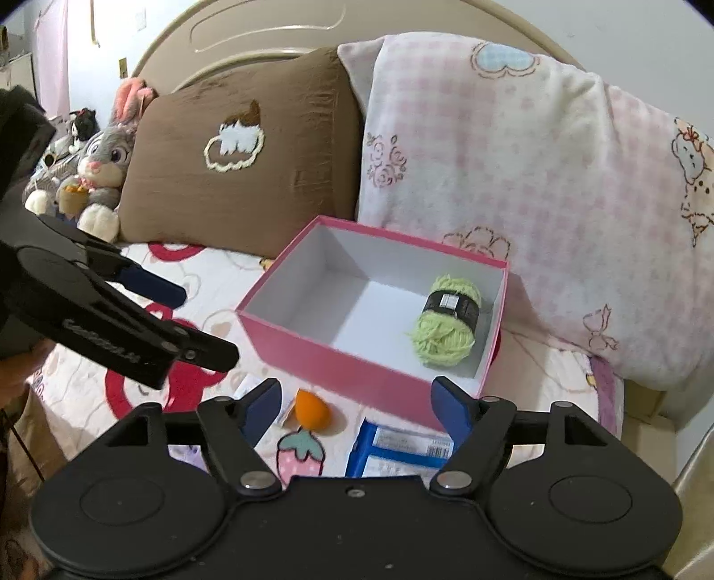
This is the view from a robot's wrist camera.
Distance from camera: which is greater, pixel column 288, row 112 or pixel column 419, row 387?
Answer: Pixel column 288, row 112
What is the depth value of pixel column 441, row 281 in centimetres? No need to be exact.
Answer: Approx. 43cm
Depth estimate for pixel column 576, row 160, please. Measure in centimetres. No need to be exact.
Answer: Approx. 28cm
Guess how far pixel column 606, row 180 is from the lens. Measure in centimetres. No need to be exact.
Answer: Approx. 27cm
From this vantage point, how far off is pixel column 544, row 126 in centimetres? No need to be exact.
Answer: Approx. 28cm
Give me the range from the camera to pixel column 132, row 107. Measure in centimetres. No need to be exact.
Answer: Approx. 63cm
